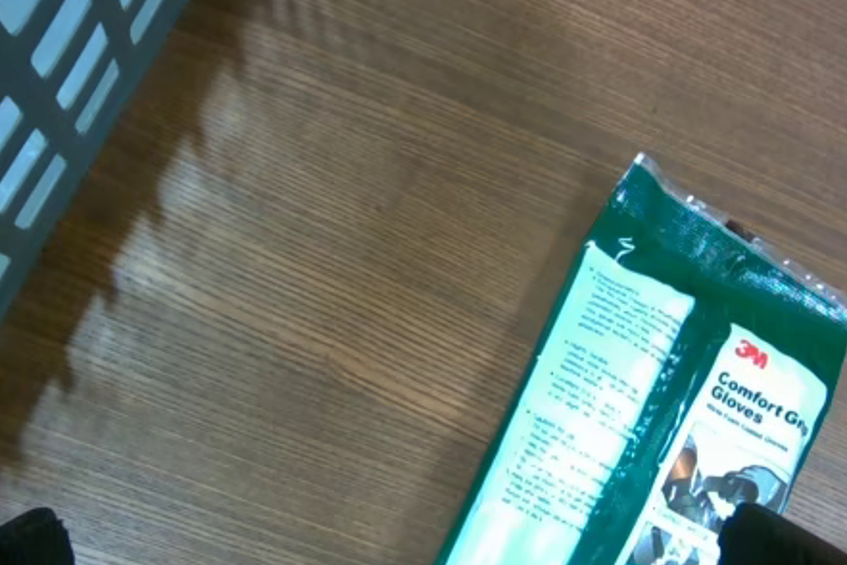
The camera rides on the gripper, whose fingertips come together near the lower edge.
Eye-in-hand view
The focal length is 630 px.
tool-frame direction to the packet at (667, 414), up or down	down
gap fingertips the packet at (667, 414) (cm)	21
